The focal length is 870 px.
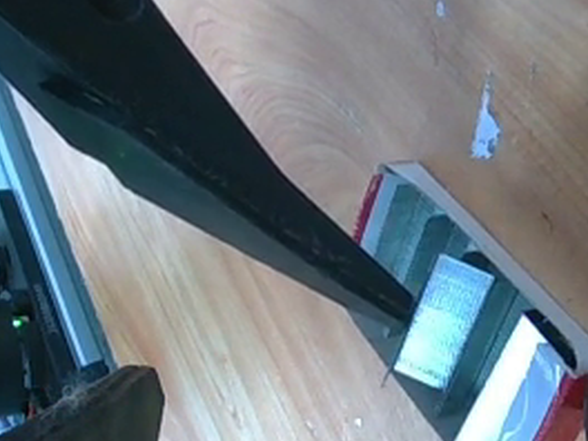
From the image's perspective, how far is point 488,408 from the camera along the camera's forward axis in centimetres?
15.5

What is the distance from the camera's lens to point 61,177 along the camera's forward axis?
1.444 ft

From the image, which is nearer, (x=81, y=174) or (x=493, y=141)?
(x=493, y=141)

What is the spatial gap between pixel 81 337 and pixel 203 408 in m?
0.152

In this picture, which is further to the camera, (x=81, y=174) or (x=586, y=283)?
(x=81, y=174)

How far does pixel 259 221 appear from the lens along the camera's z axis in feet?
0.468

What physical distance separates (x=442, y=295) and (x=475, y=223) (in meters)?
0.017

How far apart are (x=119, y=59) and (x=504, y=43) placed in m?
0.074

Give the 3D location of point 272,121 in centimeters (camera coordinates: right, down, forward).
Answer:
(-0.5, -2.7, 24.6)

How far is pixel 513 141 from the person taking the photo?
0.531 feet

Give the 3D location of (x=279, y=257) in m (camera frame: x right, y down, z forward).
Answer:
(-0.002, 0.007, 0.157)

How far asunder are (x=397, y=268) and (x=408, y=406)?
0.129 ft

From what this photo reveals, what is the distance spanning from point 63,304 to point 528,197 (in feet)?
1.105

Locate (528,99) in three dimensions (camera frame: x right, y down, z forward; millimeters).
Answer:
(43, -22, 158)

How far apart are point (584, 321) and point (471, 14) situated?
2.54 inches

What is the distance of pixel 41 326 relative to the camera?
1.518 ft

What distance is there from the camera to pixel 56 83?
0.428 ft

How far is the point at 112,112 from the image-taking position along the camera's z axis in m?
0.130

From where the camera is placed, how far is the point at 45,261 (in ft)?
1.559

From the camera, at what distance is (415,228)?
17.5cm
